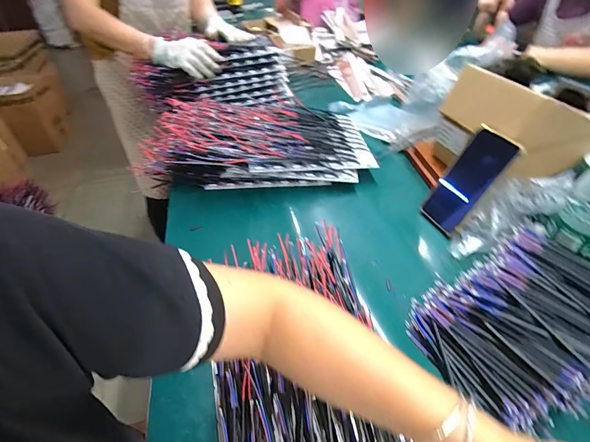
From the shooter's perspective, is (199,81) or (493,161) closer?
(493,161)

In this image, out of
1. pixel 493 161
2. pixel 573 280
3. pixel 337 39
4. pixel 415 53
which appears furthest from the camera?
pixel 415 53

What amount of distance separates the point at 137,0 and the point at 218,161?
1.744 ft

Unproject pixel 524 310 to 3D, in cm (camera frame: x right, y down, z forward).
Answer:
(25.6, 10.0, 37.0)

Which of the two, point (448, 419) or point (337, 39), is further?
point (337, 39)

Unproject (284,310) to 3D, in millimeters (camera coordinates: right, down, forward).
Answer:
(-8, 69, 256)

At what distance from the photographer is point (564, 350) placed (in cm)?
34.0

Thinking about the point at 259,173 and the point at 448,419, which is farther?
the point at 259,173

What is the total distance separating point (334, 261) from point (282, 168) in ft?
0.667

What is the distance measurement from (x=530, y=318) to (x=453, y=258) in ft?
0.488

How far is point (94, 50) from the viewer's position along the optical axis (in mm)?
904

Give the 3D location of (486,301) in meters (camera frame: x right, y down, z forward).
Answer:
(0.225, 0.095, 0.390)

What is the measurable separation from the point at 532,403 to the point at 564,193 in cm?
26.1

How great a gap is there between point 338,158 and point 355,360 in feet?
1.454

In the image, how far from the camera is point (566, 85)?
590 mm

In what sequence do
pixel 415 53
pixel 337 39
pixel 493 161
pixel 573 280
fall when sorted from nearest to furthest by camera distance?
pixel 573 280 → pixel 493 161 → pixel 337 39 → pixel 415 53

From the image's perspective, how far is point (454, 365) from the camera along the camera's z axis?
0.379 meters

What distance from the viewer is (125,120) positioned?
3.405 ft

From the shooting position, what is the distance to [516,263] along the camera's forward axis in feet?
1.299

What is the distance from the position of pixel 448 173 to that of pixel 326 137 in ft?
0.770

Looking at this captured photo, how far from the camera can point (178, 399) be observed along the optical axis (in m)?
0.368

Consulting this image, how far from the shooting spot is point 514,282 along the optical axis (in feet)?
1.270

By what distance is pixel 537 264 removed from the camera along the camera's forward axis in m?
0.389
